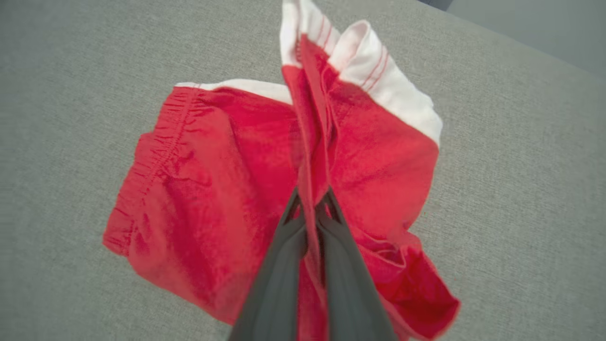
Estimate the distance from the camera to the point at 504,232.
~183mm
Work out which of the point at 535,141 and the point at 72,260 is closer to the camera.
The point at 72,260
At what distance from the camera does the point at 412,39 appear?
~228mm
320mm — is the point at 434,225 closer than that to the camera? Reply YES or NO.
YES
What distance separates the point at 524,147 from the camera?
~203mm
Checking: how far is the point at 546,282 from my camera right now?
~177mm
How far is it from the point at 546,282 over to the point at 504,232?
~53mm
